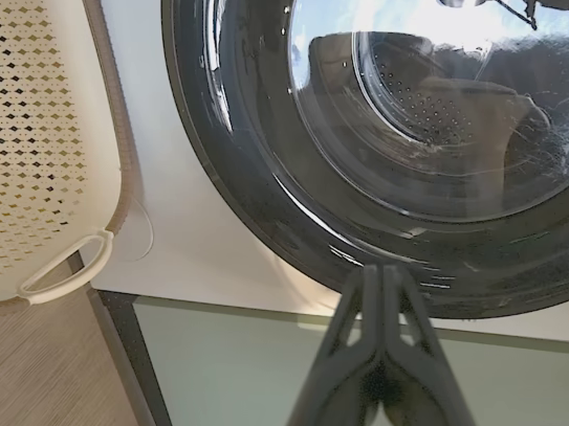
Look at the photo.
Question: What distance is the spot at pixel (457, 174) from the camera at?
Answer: 469mm

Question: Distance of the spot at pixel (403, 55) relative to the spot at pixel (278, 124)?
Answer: 128mm

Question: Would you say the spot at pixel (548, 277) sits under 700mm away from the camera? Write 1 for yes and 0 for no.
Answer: 1

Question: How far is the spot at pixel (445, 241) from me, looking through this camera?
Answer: 480mm

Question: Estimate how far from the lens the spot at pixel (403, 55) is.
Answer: 443mm

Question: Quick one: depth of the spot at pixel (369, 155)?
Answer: 494mm

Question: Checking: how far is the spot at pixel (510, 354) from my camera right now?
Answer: 540mm

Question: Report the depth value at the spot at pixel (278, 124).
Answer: 472mm

